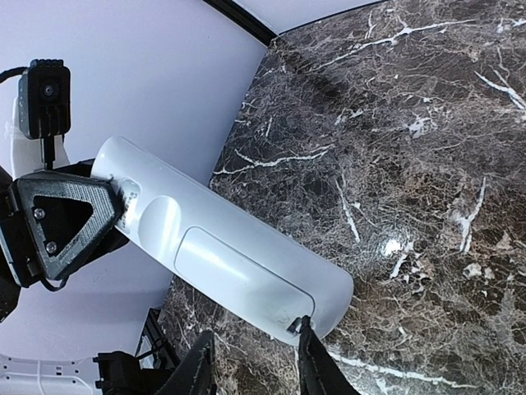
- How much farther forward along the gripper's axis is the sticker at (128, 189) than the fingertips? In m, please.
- about 0.047 m
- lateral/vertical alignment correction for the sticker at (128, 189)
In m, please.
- 0.058 m left, 0.039 m up
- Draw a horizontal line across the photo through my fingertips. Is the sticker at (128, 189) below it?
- no
